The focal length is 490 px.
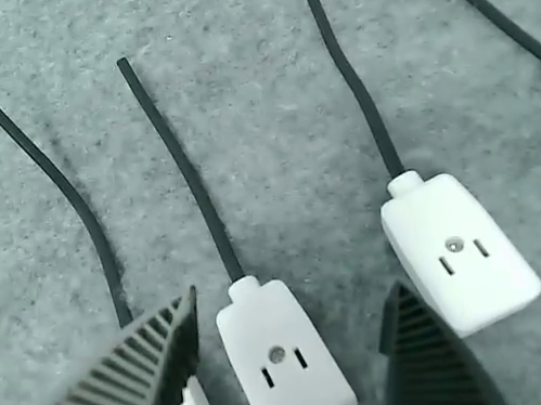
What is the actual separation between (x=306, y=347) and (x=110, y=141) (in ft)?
0.465

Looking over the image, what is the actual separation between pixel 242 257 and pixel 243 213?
1.9 cm

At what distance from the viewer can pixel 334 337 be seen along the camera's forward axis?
0.175 m

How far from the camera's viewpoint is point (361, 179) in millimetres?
199

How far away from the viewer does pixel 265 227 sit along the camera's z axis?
19.9 centimetres

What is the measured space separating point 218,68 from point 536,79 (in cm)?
13.7

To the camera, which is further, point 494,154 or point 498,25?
point 498,25

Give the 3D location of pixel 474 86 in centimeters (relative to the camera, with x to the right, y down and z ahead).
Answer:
(8.3, -4.7, 20.6)

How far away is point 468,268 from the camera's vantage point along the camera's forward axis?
15.7 centimetres

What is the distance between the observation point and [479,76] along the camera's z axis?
0.681 feet

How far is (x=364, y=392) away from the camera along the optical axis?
0.541 ft

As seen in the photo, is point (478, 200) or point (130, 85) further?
point (130, 85)

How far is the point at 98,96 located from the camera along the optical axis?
250 mm

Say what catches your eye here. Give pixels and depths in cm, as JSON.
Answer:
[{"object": "white outlet socket", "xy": [285, 364], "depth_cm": 15.5}]

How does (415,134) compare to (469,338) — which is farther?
(415,134)

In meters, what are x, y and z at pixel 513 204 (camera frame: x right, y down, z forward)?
(0.088, 0.001, 0.182)

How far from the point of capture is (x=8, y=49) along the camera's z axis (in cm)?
28.1

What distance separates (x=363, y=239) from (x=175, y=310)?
0.318ft
